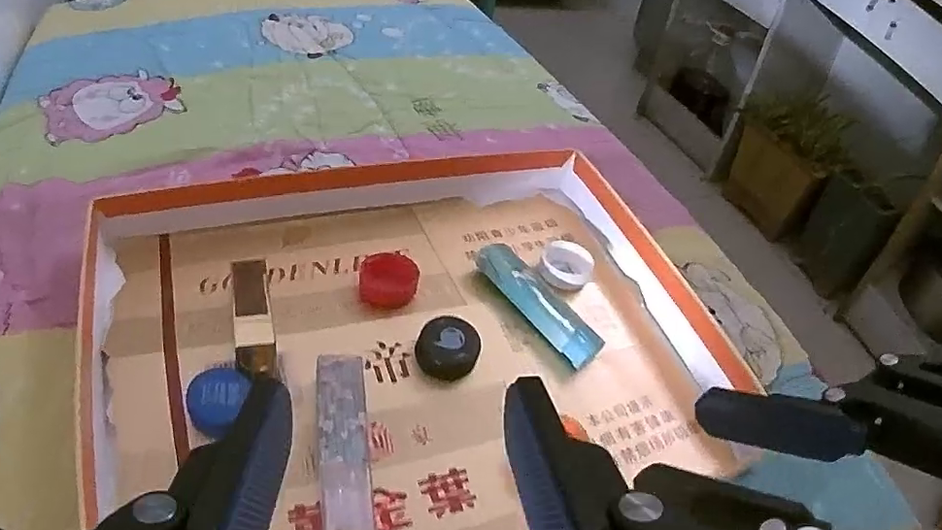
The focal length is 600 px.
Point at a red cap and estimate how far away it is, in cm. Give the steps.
Location: (387, 281)
Opposite edges: (356, 281), (419, 281)
Size in the image = 419 - 356 = 63 px
Real size: about 3.1 cm
Depth = focal length * real size / size in the image = 600 * 3.1 / 63 = 29.5 cm
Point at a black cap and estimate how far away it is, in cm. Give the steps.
Location: (448, 347)
Opposite edges: (434, 379), (461, 319)
Size in the image = sqrt((461 - 434)^2 + (379 - 319)^2) = 66 px
Real size: about 3.2 cm
Depth = focal length * real size / size in the image = 600 * 3.2 / 66 = 29.1 cm
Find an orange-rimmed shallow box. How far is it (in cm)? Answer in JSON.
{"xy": [614, 197], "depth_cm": 34.7}
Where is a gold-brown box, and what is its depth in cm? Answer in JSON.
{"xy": [251, 318], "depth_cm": 25.5}
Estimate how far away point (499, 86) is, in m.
0.50
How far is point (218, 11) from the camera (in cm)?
56.7
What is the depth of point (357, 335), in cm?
28.1
